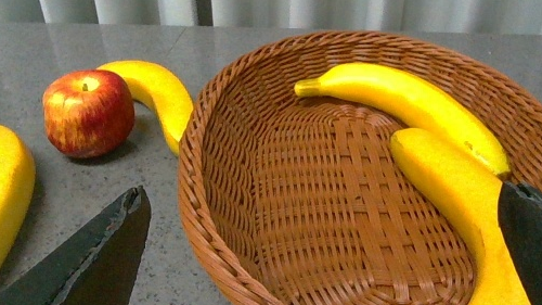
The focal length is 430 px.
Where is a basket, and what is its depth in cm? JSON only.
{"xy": [308, 228], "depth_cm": 28.5}
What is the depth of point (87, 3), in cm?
66.2
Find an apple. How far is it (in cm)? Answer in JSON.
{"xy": [88, 103], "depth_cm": 33.8}
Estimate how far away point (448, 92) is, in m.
0.39
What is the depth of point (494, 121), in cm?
34.3
